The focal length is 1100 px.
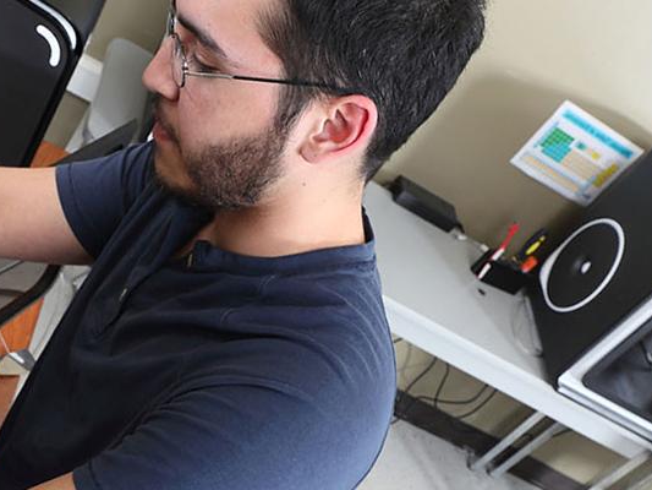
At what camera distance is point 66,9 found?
1.08 meters

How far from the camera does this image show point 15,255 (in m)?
0.99

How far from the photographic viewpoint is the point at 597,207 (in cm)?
217

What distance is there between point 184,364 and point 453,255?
62.2 inches

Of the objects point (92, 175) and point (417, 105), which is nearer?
point (417, 105)

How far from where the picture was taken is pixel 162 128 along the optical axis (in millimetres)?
869

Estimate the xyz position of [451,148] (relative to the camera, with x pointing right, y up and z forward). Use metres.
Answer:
(0.26, 0.20, 2.34)

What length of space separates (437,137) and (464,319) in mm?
404

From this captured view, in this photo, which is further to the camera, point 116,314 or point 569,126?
point 569,126

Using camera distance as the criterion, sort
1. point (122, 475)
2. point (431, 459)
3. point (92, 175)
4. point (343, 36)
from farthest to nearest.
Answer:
1. point (431, 459)
2. point (92, 175)
3. point (343, 36)
4. point (122, 475)

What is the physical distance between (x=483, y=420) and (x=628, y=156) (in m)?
0.91

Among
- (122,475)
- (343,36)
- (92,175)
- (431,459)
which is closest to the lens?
(122,475)

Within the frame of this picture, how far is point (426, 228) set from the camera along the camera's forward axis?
231cm

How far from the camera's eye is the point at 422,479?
9.11 feet

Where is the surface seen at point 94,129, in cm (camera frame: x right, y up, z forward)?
(-45, 22, 207)

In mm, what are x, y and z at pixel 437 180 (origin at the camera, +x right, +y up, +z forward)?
(233, 138, 2404)

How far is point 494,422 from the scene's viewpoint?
2.86 metres

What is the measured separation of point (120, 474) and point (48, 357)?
0.31 metres

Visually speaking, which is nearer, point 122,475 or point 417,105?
point 122,475

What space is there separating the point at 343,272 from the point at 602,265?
1.30m

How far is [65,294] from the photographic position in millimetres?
1575

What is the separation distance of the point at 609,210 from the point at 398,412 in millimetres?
974

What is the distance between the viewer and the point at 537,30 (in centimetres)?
212
